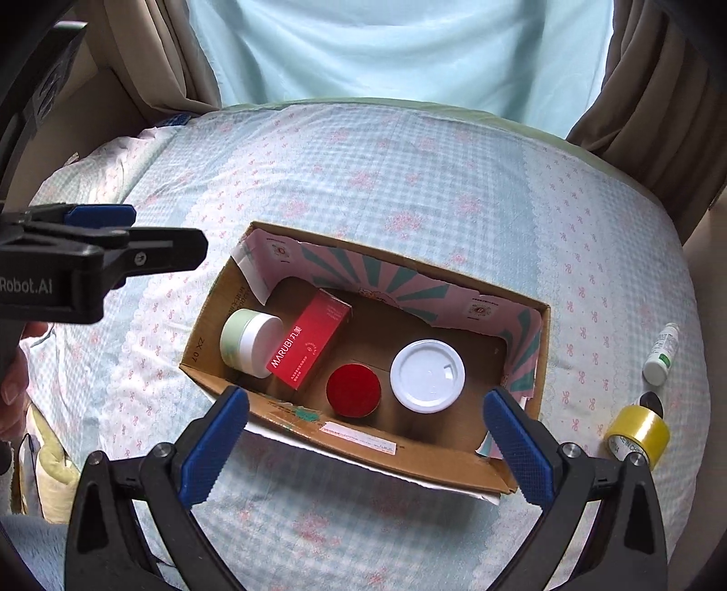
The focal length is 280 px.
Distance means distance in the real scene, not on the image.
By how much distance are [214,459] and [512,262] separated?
0.383 meters

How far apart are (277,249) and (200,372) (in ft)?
0.525

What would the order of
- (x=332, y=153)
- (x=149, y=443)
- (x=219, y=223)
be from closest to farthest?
1. (x=149, y=443)
2. (x=219, y=223)
3. (x=332, y=153)

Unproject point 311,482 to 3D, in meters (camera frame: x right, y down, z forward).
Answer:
(-0.057, 0.186, 0.260)

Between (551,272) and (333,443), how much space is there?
351 mm

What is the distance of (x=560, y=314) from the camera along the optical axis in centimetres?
30.3

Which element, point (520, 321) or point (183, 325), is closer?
point (520, 321)

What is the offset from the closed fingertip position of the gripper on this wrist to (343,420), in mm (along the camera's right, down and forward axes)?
(-23, 77, 148)

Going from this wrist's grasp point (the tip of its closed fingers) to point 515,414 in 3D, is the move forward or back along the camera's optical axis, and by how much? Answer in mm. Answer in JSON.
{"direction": "back", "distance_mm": 43}

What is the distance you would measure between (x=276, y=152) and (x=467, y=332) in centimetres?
48.8

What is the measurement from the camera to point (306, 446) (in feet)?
0.637

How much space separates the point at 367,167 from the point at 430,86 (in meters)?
0.529

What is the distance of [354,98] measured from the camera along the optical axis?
0.547 metres

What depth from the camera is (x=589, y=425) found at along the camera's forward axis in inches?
9.69

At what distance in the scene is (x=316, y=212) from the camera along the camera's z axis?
40.0cm

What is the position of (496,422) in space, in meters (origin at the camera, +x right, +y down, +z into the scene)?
(0.054, 0.045, 0.097)

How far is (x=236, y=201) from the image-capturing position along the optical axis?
436 mm

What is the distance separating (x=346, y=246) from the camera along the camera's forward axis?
256 millimetres

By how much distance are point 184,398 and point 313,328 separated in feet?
0.707

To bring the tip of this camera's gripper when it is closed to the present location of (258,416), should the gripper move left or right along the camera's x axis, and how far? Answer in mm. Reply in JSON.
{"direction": "left", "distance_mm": 85}

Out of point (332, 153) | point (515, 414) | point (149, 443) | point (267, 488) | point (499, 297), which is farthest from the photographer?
point (332, 153)

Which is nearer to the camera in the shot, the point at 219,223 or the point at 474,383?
the point at 474,383

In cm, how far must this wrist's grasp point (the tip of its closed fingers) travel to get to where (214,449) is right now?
7.4

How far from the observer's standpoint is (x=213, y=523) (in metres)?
0.232

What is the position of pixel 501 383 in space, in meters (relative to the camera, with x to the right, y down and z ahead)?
(0.151, 0.079, 0.273)

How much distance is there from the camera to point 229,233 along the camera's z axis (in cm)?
40.5

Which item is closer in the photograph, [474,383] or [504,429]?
[504,429]
